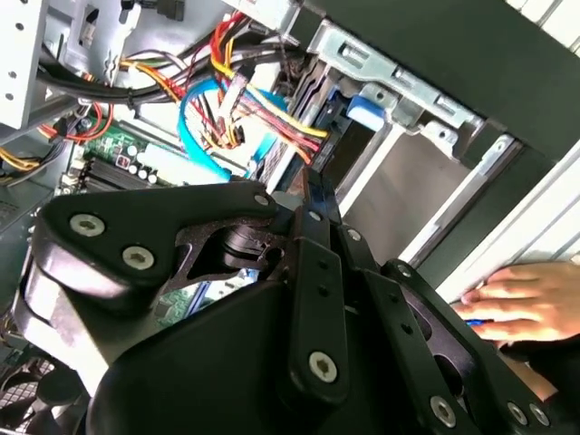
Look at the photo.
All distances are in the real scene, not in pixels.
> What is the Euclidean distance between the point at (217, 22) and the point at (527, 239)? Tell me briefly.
It comes to 15.0 in.
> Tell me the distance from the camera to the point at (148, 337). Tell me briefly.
Close to 2.6 in.
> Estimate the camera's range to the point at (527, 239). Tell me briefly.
About 15.4 in from the camera.
